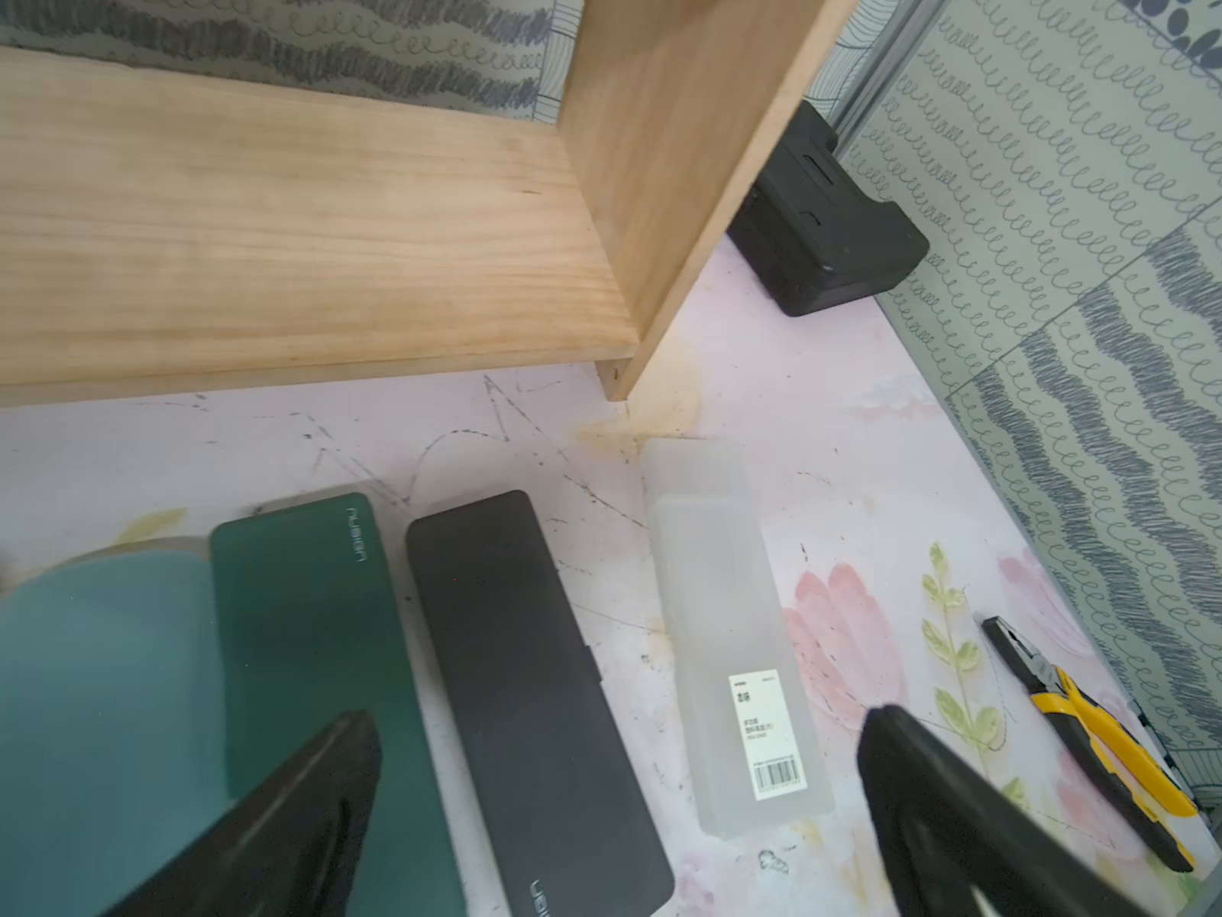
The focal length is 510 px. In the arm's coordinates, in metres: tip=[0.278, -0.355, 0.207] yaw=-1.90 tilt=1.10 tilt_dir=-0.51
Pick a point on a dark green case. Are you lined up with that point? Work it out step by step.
Dark green case: at (316, 660)
Going straight down, the gripper lands at: (496, 786)
Error right in the picture ≈ -0.084 m
Error up in the picture ≈ 0.043 m
Picture right, in the arm's axes = (cos(yaw), sin(yaw)) = (cos(-1.90), sin(-1.90)) = (-0.323, -0.946)
Picture up, in the arm's axes = (-sin(yaw), cos(yaw)) = (0.946, -0.323)
Move = error right * picture right + error up * picture up = -0.084 * (-0.323, -0.946) + 0.043 * (0.946, -0.323) = (0.068, 0.066) m
Goal = tip + move = (0.278, -0.355) + (0.068, 0.066) = (0.346, -0.289) m
Distance to move = sqrt(0.068^2 + 0.066^2) = 0.095 m
Lined up (within 0.02 m)? 0.095 >= 0.02, so no
